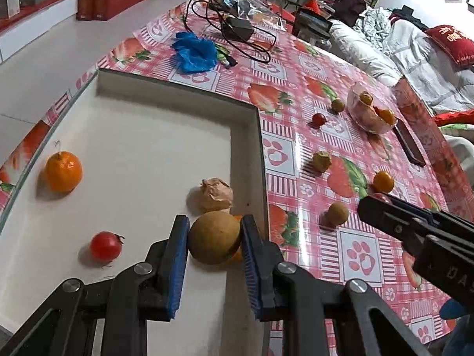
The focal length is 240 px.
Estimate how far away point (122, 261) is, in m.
0.168
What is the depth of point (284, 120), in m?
0.347
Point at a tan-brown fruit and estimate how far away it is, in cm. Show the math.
Position in the image: (214, 237)
Edges: (214, 211), (214, 265)
Size in the image = 265 − 211 = 54 px
Physical size ≈ 2.5 cm
Distance from the camera = focal length × physical size ÷ size in the image = 240 × 2.5 ÷ 54 = 11.1 cm
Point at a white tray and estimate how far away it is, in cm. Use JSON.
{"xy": [149, 145], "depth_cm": 24.9}
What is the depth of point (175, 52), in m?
0.402
